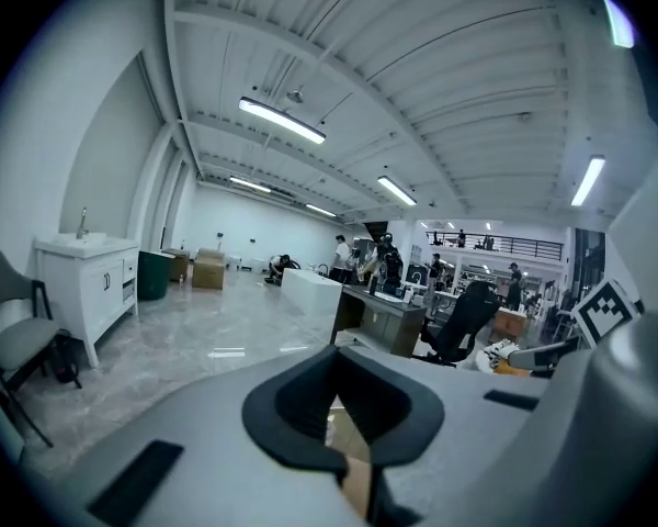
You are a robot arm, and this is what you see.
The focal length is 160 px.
Relative to the camera, the point at (247, 199) sits at a depth of 4.78 meters.
Relative to the camera, the point at (205, 254) sits at a depth of 3.01 meters.
Relative to the camera, the point at (481, 283) sits at a depth of 1.10 meters.
Relative to the camera, the point at (413, 149) sits at a depth of 2.12 meters.
Relative to the camera, the point at (330, 281) sits at a depth of 3.25 meters.
